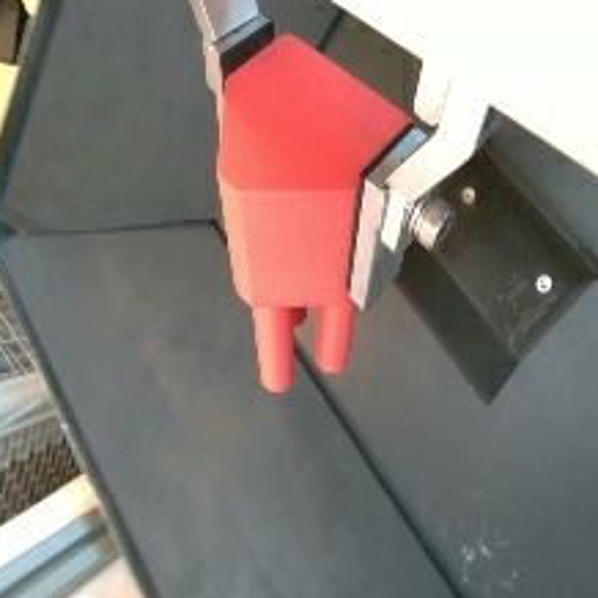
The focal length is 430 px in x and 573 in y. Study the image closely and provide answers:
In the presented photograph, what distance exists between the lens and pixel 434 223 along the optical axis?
10.1 cm

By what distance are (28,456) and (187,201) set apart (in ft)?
2.329

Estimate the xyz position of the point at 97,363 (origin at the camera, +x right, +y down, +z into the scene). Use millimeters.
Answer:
(-201, 48, 418)

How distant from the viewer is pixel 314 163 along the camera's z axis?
0.111m

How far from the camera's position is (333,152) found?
112mm

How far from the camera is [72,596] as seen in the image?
0.404 m

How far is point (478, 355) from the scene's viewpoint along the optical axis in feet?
1.115

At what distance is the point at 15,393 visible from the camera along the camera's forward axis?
0.829 m

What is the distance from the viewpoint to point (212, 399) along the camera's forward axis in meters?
0.416

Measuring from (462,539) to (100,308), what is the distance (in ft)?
1.270

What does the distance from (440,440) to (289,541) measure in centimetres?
15.1

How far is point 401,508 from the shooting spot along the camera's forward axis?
0.408 metres

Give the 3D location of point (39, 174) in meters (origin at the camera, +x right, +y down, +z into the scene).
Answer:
(-0.268, -0.097, 0.431)

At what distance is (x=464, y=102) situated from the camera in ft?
0.278

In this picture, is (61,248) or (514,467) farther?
(61,248)

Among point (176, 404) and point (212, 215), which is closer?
point (176, 404)

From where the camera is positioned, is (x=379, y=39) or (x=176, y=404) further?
(x=176, y=404)

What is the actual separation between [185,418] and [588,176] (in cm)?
36.8

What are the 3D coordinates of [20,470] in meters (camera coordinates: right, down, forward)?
(-0.593, 0.274, 0.885)

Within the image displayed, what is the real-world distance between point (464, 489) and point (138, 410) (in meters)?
0.305

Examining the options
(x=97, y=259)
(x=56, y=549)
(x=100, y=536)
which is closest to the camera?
(x=56, y=549)

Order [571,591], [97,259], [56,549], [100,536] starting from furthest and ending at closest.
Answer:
[97,259]
[100,536]
[56,549]
[571,591]

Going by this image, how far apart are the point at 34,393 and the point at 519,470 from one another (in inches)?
34.85
